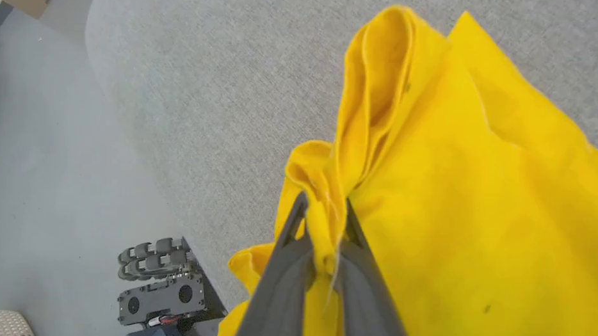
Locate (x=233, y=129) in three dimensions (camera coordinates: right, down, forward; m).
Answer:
(-0.040, -0.023, 0.195)

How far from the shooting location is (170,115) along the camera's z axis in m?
0.229

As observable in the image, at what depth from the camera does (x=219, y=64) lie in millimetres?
210

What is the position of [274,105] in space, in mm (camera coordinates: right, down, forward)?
(-14, -35, 182)

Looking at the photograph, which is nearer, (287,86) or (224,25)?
(287,86)

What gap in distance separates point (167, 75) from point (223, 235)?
0.429 feet

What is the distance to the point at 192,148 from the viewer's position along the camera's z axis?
21.1 cm

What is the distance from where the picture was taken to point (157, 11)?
0.842 ft

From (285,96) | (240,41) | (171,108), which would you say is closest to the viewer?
(285,96)

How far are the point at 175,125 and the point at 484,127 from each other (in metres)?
0.190

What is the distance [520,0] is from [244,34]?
149mm

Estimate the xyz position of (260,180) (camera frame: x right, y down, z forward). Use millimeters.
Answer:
(-21, 7, 179)

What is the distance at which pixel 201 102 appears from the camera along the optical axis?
213 millimetres

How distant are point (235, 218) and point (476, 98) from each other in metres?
0.136

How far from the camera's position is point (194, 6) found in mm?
234

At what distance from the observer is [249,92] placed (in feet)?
0.633

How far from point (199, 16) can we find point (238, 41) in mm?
49

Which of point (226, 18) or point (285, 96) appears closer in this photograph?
point (285, 96)

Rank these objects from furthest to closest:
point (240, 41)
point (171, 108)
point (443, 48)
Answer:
1. point (171, 108)
2. point (240, 41)
3. point (443, 48)

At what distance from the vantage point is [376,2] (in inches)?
6.36

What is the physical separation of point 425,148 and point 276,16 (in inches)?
4.86

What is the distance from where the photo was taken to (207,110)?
209 mm

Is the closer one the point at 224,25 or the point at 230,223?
the point at 230,223
